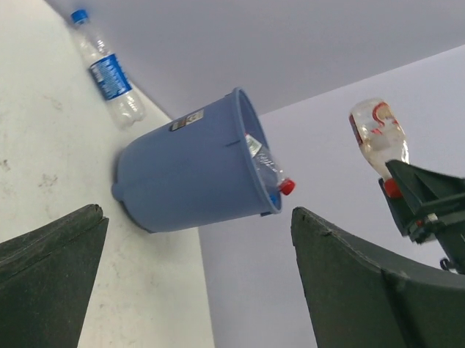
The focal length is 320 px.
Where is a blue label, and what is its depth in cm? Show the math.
Location: (108, 75)
Opposite edges: (101, 59), (119, 95)
Size in pixels = √((119 − 101)² + (95 − 59)²) = 40 px
Actual size ≈ 7.4 cm
Distance = focal length × actual size / size in pixels = 320 × 7.4 / 40 = 59.2 cm
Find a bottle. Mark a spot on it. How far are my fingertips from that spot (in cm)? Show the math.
Where the fingertips would meet: pixel (196, 212), depth ≈ 14.9 cm
Bottle: pixel (125, 104), depth ≈ 66.4 cm
Ahead = object depth − fingertip depth = 66.4 − 14.9 = 51.5 cm
Right of the fingertips ≈ -16.6 cm
Down from the fingertips ≈ -16.7 cm
Distance = √(ahead² + right² + down²) = √(51.5² + (-16.6)² + (-16.7)²) = 56.6 cm
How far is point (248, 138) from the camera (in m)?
0.60
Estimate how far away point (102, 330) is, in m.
0.47
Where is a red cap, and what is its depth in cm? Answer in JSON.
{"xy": [287, 184], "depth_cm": 61.9}
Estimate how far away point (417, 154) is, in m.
0.80
